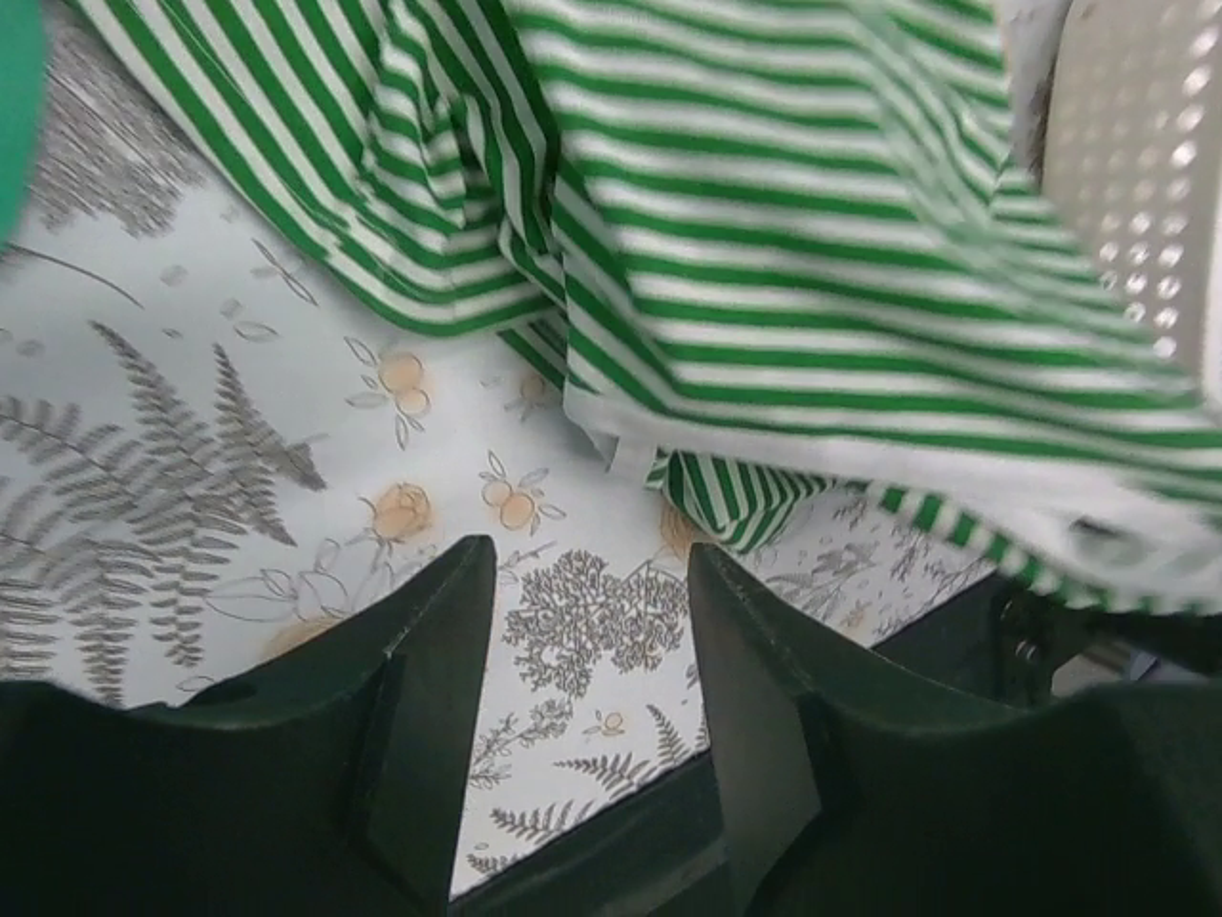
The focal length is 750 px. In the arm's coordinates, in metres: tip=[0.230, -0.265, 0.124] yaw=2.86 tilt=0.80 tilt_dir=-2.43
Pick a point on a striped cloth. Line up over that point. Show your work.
Striped cloth: pixel (753, 224)
Spot straight below the gripper: (434, 456)
Error right in the picture ≈ 0.051 m
Error up in the picture ≈ 0.066 m
Picture right, in the arm's axes = (cos(yaw), sin(yaw)) = (cos(2.86), sin(2.86)) = (-0.961, 0.278)
Picture up, in the arm's axes = (-sin(yaw), cos(yaw)) = (-0.278, -0.961)
Move = error right * picture right + error up * picture up = 0.051 * (-0.961, 0.278) + 0.066 * (-0.278, -0.961) = (-0.067, -0.049) m
Target = tip + move = (0.230, -0.265) + (-0.067, -0.049) = (0.163, -0.314) m
Distance to move = sqrt((-0.067)^2 + (-0.049)^2) = 0.083 m
Lined up already (within 0.02 m)? 0.083 >= 0.02, so no
